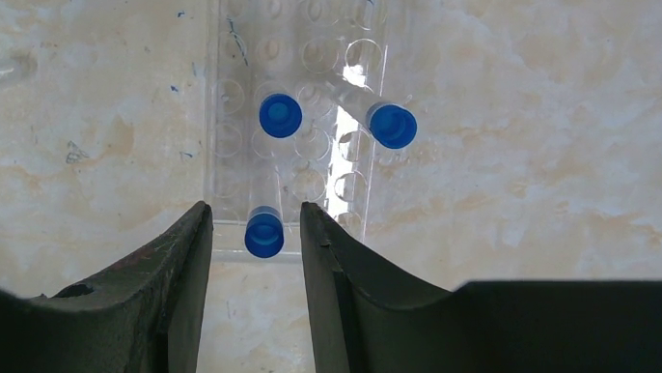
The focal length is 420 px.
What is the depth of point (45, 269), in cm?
22.9
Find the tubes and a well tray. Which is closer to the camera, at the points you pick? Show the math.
Tubes: pixel (280, 115), depth ≈ 12.5 cm
Well tray: pixel (315, 22), depth ≈ 20.0 cm
Compare the depths: 12.5 < 20.0
Closer: tubes
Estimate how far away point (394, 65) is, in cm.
20.7
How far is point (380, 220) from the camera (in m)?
0.230
